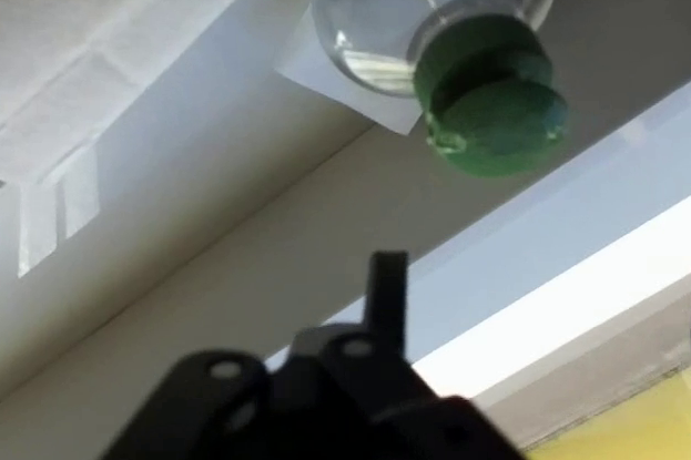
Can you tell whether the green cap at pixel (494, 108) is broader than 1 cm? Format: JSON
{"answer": true}

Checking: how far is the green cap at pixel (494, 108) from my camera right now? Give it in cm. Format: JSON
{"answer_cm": 17.3}

